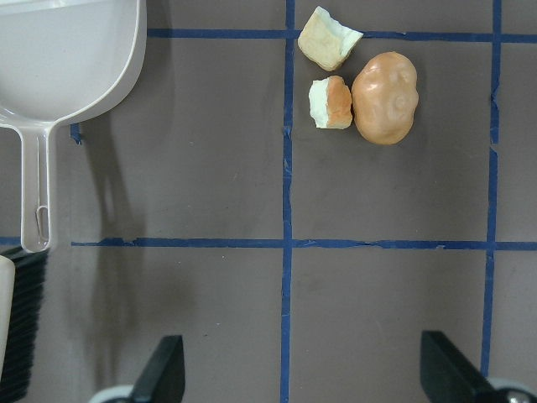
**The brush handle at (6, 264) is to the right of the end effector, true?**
no

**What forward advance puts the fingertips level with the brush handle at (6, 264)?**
Close to 173 millimetres.

